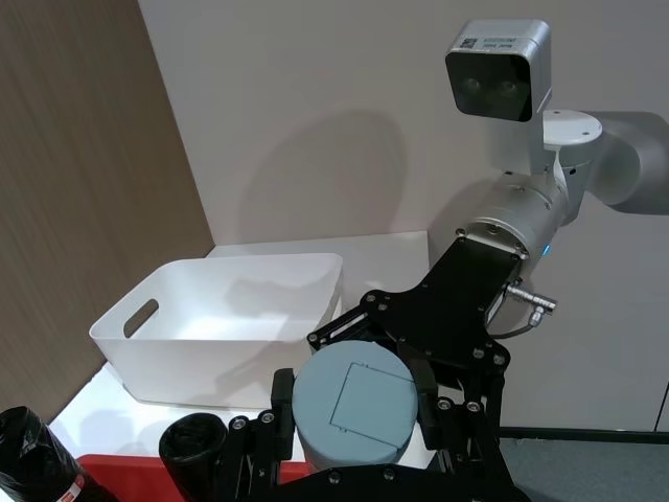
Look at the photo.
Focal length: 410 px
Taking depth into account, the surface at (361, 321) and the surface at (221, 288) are 45.4 centimeters apart.
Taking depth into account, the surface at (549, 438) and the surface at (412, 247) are 75.4 centimeters apart.
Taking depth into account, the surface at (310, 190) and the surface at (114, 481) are 60.2 centimeters apart.
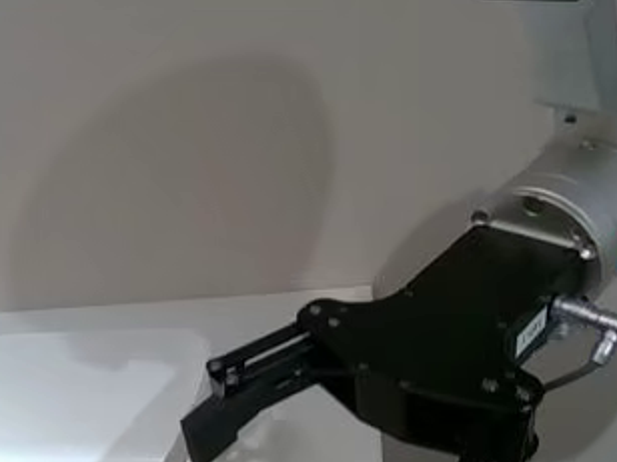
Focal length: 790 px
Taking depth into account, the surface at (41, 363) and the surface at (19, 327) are 29.1 centimeters apart.
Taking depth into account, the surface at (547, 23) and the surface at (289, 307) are 60.0 centimeters apart.
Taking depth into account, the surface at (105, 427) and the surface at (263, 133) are 34.6 centimeters apart.
